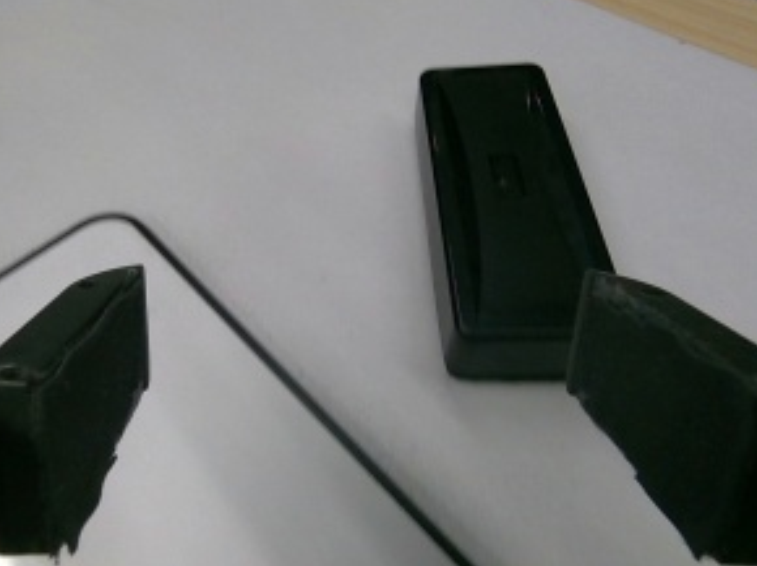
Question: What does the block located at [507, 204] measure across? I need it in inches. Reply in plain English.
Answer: A grasp on the block located at [507, 204] requires a jaw opening of about 2.0 inches.

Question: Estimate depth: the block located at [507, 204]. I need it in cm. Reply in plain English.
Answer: Along the camera's viewing axis, the block located at [507, 204] is 18.2 centimetres out.

